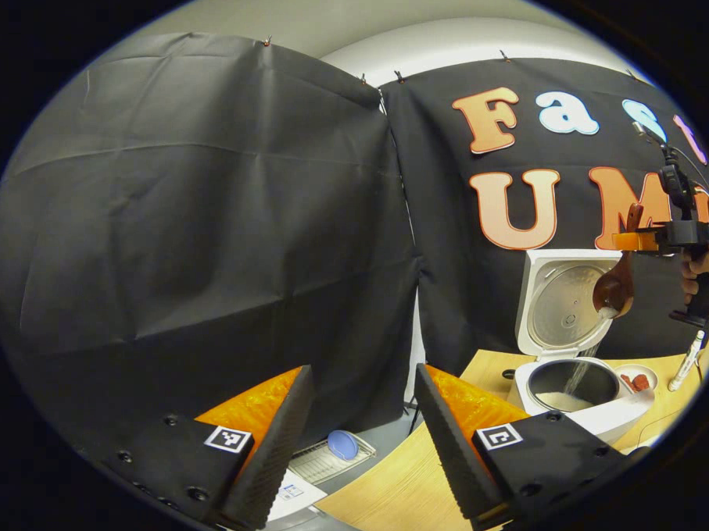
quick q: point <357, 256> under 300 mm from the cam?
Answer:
no
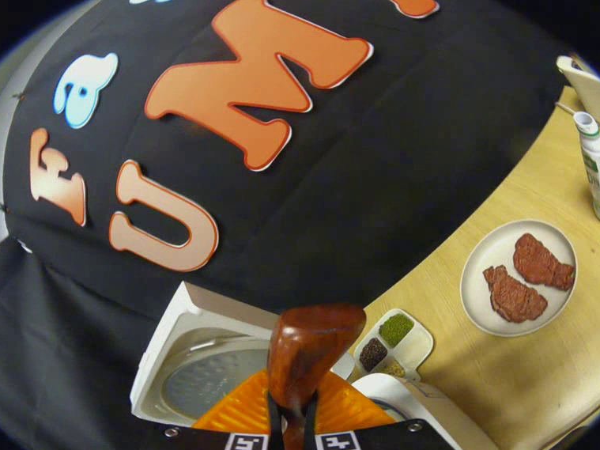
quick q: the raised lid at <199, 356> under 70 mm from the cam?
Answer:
no
